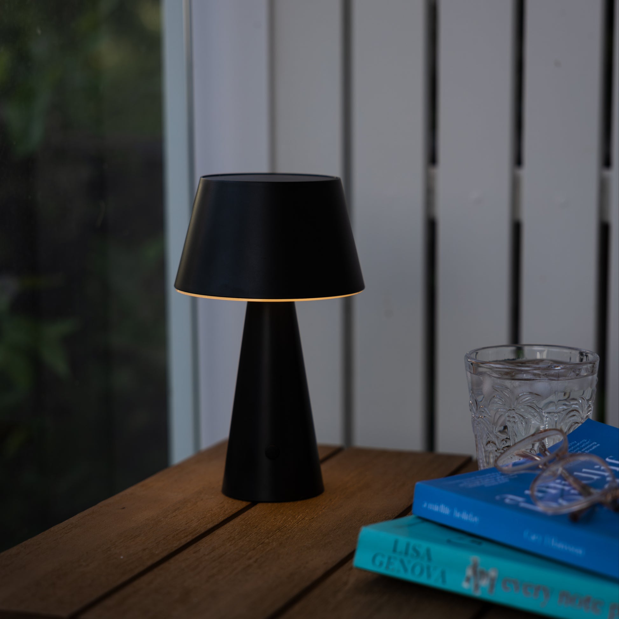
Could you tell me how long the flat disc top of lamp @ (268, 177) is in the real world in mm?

close to 101 mm

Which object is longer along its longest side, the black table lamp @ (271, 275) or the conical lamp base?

Going with the black table lamp.

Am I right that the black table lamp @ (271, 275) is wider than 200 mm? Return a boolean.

False

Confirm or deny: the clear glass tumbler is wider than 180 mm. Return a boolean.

False

